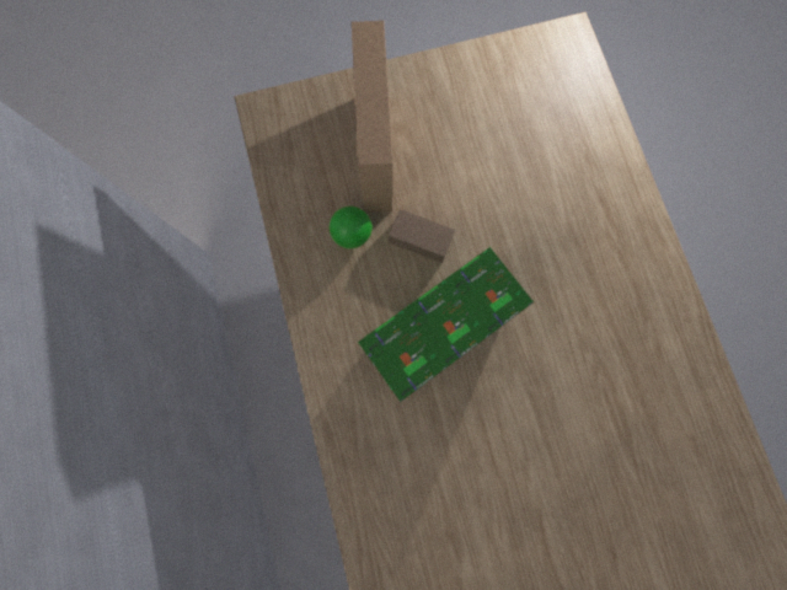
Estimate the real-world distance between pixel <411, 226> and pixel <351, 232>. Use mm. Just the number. 92
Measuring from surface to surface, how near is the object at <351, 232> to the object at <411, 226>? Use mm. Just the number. 27
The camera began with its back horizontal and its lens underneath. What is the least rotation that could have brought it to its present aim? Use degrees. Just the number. 11
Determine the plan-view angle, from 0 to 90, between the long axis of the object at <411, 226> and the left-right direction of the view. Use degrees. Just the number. 22
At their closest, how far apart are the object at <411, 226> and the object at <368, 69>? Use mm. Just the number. 15
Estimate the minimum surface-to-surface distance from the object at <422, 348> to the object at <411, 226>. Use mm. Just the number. 40
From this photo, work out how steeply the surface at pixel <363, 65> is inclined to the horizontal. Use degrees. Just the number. 0
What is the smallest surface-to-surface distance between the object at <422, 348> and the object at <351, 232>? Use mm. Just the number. 128
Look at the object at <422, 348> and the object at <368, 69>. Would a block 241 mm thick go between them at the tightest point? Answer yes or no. no
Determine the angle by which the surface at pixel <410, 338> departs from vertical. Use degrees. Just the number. 90
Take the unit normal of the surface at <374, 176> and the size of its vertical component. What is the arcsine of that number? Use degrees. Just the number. 0
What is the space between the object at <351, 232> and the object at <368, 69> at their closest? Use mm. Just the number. 9
